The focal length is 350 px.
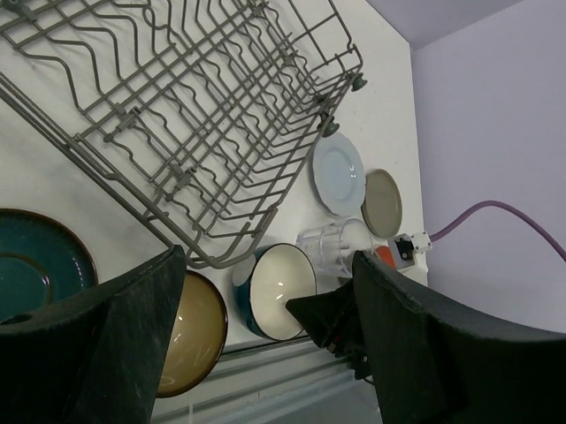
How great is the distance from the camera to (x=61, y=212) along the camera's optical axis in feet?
1.024

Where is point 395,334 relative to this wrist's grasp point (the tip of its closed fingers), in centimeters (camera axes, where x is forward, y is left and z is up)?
(-5.5, -3.7, -1.5)

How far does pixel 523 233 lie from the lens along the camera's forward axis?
74.8cm

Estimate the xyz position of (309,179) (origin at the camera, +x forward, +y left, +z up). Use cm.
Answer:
(56.3, -4.5, 5.6)

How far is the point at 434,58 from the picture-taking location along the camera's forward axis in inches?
36.14

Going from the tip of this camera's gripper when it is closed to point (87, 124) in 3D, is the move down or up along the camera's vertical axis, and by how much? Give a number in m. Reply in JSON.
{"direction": "up", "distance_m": 0.106}

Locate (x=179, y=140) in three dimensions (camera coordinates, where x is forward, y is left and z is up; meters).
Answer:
(0.399, 0.117, 0.085)

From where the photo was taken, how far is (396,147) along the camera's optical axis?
0.798 m

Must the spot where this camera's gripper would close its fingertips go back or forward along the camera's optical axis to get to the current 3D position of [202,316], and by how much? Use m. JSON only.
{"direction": "forward", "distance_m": 0.205}

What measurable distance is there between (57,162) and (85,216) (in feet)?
0.181

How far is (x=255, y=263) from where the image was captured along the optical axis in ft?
1.301

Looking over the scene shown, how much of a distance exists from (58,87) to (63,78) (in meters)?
0.011

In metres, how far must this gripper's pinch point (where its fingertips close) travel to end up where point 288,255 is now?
0.304

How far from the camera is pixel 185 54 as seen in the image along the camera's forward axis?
0.418m

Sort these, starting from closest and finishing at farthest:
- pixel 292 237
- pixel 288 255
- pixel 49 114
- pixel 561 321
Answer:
1. pixel 49 114
2. pixel 288 255
3. pixel 292 237
4. pixel 561 321

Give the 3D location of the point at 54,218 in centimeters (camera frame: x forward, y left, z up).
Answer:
(30.8, 20.4, -0.4)

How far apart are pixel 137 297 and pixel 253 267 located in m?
0.295

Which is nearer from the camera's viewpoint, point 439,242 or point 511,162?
point 511,162

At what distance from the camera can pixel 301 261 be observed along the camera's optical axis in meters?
0.462

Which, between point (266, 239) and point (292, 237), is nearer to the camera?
point (266, 239)

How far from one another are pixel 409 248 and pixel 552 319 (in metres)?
0.534

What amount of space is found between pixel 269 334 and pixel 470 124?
0.740 metres

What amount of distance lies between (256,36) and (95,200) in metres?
0.338

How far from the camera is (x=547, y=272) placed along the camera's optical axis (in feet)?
2.336

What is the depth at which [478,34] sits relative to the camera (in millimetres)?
843

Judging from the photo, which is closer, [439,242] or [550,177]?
[550,177]

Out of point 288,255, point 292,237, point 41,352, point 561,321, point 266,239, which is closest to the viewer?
point 41,352
